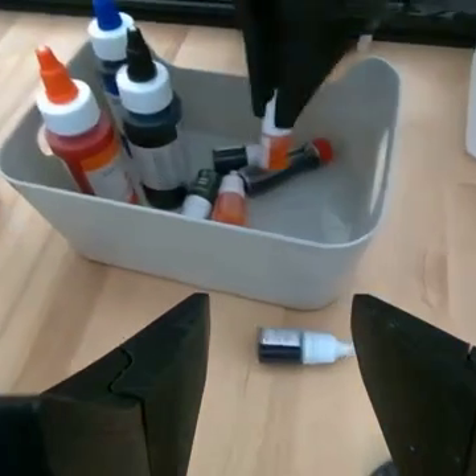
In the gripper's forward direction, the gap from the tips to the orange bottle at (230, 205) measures 6 in.
